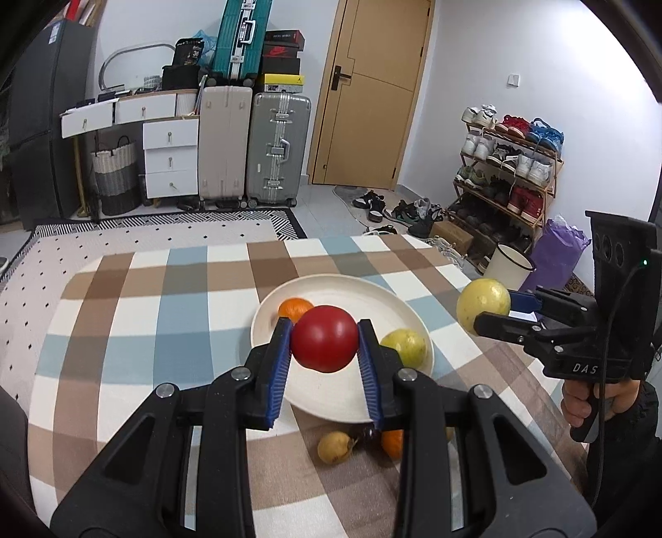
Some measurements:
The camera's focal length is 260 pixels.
Depth reading at the plate located at (331, 397) (metres)? -> 0.25 m
Compute the norm of the vector from the spot at (331, 181) to the plate located at (331, 397). (in metres) -> 2.46 m
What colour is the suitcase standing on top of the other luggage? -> Teal green
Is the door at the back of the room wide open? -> No, the door is closed.
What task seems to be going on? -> Hand-held grippers are being used to move fruit or vegetables around a plate on a table.
What distance is the spot at (264, 171) from the camera at (metres)? -> 1.62 m
